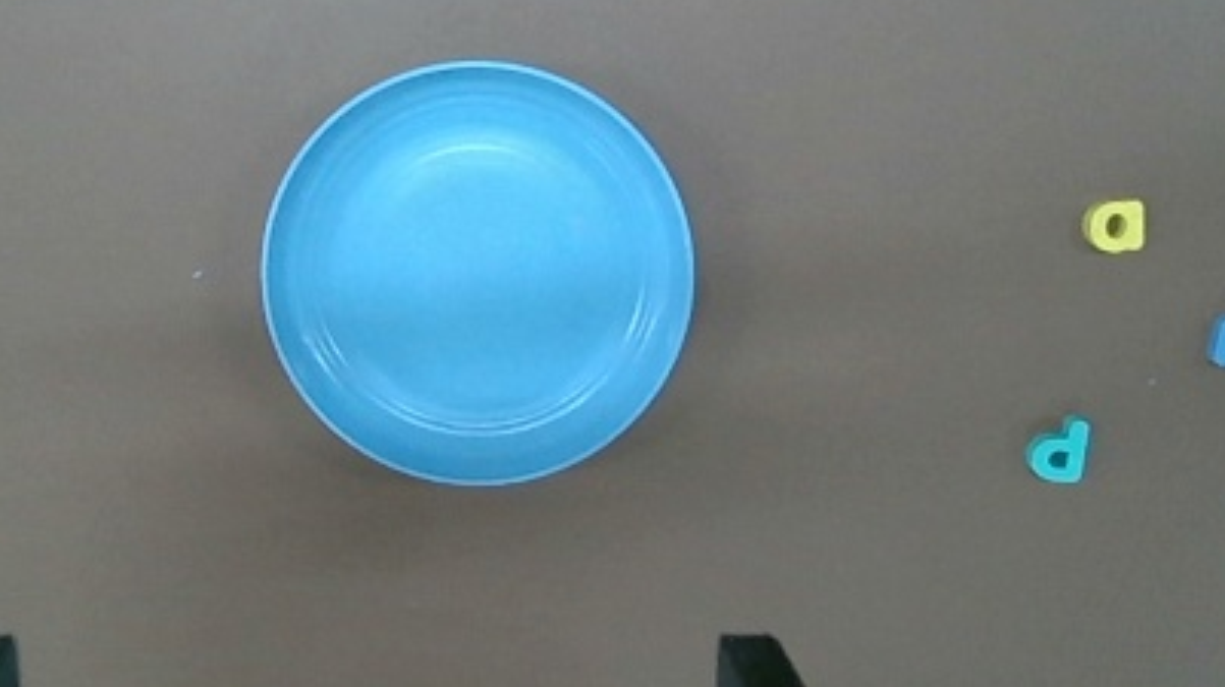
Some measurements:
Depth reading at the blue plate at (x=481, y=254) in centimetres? Somewhere near 55.7 centimetres.
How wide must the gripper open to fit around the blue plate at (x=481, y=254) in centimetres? roughly 19.6 centimetres
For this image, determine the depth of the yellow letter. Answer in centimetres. Approximately 55.4 centimetres.
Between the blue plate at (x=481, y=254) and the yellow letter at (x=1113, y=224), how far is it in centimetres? About 29.8 centimetres, straight-line.
